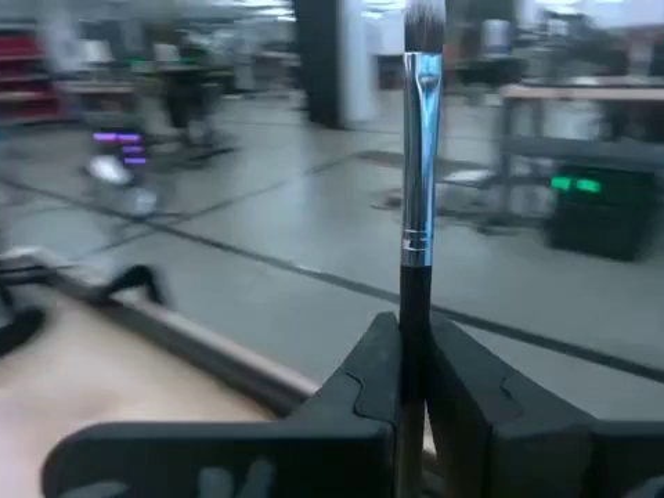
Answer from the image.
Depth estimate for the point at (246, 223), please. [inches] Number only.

123.8

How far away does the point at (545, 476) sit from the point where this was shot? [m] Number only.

0.043

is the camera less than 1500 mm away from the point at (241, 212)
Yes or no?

No

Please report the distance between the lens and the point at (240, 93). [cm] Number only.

586.7

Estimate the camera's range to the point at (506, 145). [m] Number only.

2.697

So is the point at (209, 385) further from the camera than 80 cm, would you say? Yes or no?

No

